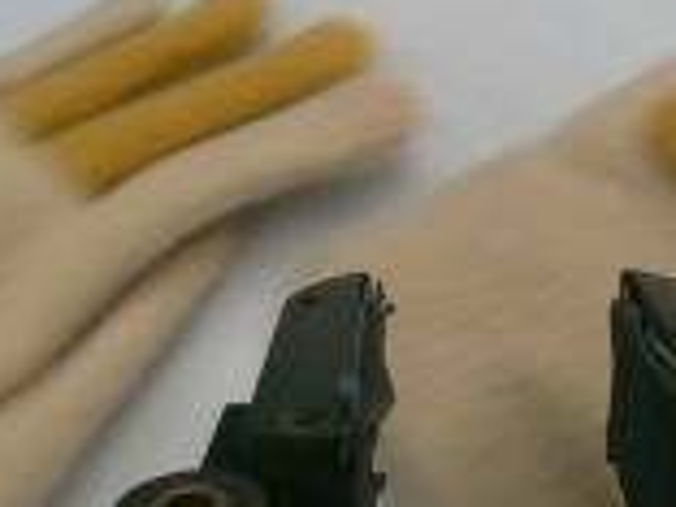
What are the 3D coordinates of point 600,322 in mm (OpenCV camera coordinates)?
(33, 9, 117)

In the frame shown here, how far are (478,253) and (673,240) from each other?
0.028 m

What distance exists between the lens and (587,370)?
0.112m

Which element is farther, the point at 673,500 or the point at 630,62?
the point at 630,62

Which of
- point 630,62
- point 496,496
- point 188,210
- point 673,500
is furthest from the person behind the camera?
point 630,62

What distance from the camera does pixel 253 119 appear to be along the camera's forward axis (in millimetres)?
177

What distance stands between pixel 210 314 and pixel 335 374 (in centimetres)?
8.8

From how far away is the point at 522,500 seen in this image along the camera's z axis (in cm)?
10.5

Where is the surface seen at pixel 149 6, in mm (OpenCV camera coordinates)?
(-39, -52, 204)

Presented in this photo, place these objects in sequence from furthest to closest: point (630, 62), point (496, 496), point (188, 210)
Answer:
1. point (630, 62)
2. point (188, 210)
3. point (496, 496)

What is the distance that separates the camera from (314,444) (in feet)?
0.244

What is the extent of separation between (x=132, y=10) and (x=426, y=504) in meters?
0.132

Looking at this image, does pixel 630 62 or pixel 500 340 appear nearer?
pixel 500 340

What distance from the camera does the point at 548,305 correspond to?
0.121 m

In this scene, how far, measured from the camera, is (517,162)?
148 millimetres

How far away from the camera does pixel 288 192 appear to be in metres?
0.183

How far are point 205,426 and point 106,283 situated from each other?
3.0cm

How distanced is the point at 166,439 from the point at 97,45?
8.5cm

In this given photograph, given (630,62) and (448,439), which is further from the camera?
(630,62)

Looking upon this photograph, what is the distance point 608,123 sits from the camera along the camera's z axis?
155 millimetres

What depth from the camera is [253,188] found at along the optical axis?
6.67 inches

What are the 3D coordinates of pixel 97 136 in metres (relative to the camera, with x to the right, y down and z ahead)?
(-0.042, -0.020, 0.172)

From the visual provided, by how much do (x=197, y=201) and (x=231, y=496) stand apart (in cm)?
10.0
